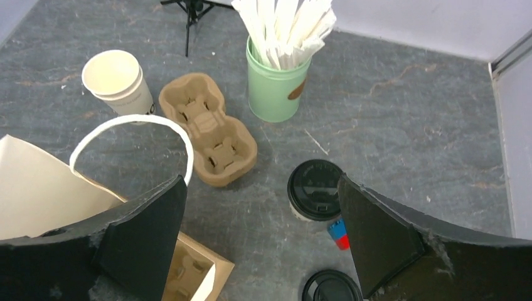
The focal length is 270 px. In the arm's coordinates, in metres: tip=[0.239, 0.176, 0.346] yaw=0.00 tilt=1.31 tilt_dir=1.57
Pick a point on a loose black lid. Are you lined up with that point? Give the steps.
Loose black lid: at (330, 288)
Where the gripper would land if lowered vertically: (260, 244)
Offset right in the picture ≈ 0.110 m
Offset up in the picture ≈ -0.068 m
Picture right, in the arm's axes = (cos(yaw), sin(yaw)) = (cos(0.00), sin(0.00)) = (1.000, 0.000)
Picture up, in the arm's axes = (-sin(yaw), cos(yaw)) = (0.000, 1.000)
Move = offset right × picture right + offset up × picture up = 0.110 × (1.000, 0.000) + (-0.068) × (0.000, 1.000) = (0.110, -0.068) m
Goal = tip + move = (0.239, 0.176) + (0.110, -0.068) = (0.349, 0.108) m
Distance to move = √(0.110² + (-0.068)²) = 0.129 m
Lined up (within 0.02 m)? 0.129 ≥ 0.02, so no
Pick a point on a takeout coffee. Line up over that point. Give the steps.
Takeout coffee: at (315, 190)
Where the gripper would land if lowered vertically: (260, 244)
Offset right in the picture ≈ 0.076 m
Offset up in the picture ≈ 0.060 m
Picture right, in the arm's axes = (cos(yaw), sin(yaw)) = (cos(0.00), sin(0.00)) = (1.000, 0.000)
Picture up, in the arm's axes = (-sin(yaw), cos(yaw)) = (0.000, 1.000)
Move = offset right × picture right + offset up × picture up = 0.076 × (1.000, 0.000) + 0.060 × (0.000, 1.000) = (0.076, 0.060) m
Goal = tip + move = (0.239, 0.176) + (0.076, 0.060) = (0.315, 0.236) m
Distance to move = √(0.076² + 0.060²) = 0.097 m
Lined up to begin with (within 0.02 m)? 0.097 ≥ 0.02, so no
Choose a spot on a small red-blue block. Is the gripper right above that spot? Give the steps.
Small red-blue block: at (337, 233)
Where the gripper would land if lowered vertically: (260, 244)
Offset right in the picture ≈ 0.125 m
Offset up in the picture ≈ 0.014 m
Picture right, in the arm's axes = (cos(yaw), sin(yaw)) = (cos(0.00), sin(0.00)) = (1.000, 0.000)
Picture up, in the arm's axes = (-sin(yaw), cos(yaw)) = (0.000, 1.000)
Move = offset right × picture right + offset up × picture up = 0.125 × (1.000, 0.000) + 0.014 × (0.000, 1.000) = (0.125, 0.014) m
Goal = tip + move = (0.239, 0.176) + (0.125, 0.014) = (0.364, 0.190) m
Distance to move = √(0.125² + 0.014²) = 0.126 m
Lined up (within 0.02 m)? 0.126 ≥ 0.02, so no
